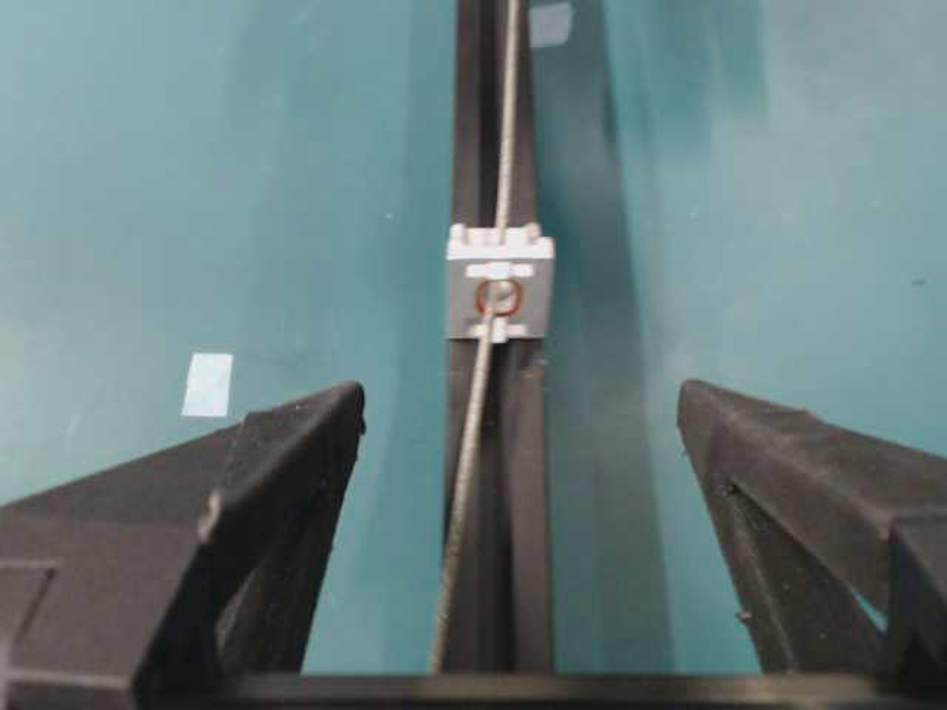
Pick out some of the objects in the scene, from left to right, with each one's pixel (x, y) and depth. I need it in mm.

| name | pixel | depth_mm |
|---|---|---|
| white tape piece | [207, 386] | 234 |
| gray rope | [466, 465] | 182 |

